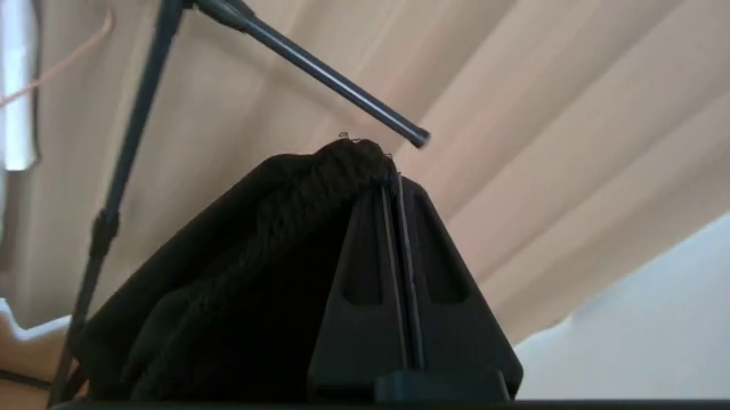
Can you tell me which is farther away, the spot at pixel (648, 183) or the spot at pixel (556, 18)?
The spot at pixel (648, 183).
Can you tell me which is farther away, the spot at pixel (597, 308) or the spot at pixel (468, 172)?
The spot at pixel (597, 308).
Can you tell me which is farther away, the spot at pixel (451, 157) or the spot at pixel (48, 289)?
The spot at pixel (48, 289).
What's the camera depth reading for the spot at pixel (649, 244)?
29.9 inches.
